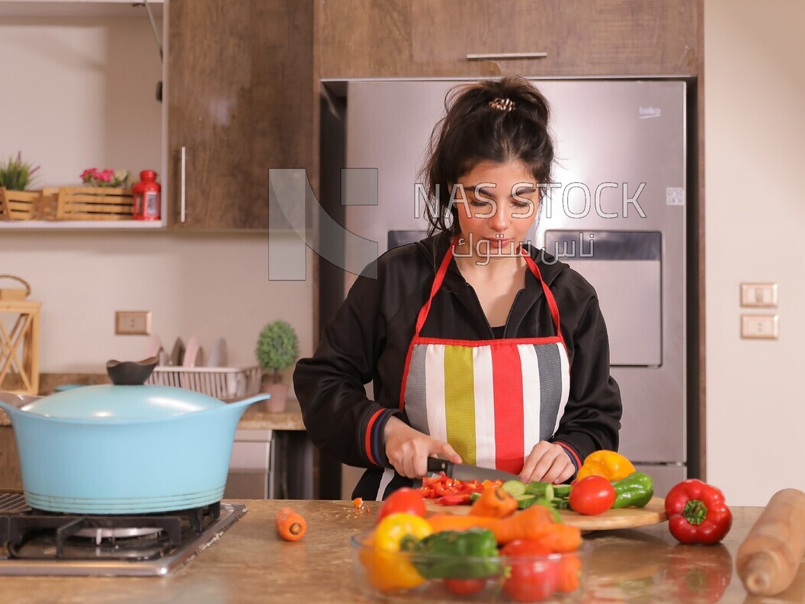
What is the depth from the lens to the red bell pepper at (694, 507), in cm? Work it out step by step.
Edges: (665, 512), (731, 512)
True span parallel to the image plane ≈ 7.9 cm
Span in pixels = 731 - 665 = 66 px
Focal length ≈ 990 px
Depth = focal length * true span / span in pixels = 990 * 7.9 / 66 = 118.5 cm
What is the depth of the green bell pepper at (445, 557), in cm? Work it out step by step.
Edges: (402, 549), (497, 544)
True span parallel to the image plane ≈ 8.4 cm
Span in pixels = sqrt((497 - 402)^2 + (549 - 544)^2) = 95 px
Depth = focal length * true span / span in pixels = 990 * 8.4 / 95 = 87.5 cm
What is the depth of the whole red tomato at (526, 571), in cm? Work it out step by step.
Edges: (526, 539), (526, 603)
True span parallel to the image plane ≈ 5.8 cm
Span in pixels = 603 - 539 = 64 px
Depth = focal length * true span / span in pixels = 990 * 5.8 / 64 = 89.7 cm
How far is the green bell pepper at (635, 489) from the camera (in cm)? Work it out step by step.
Edges: (613, 487), (654, 487)
True span parallel to the image plane ≈ 5.3 cm
Span in pixels = 654 - 613 = 41 px
Depth = focal length * true span / span in pixels = 990 * 5.3 / 41 = 128.0 cm
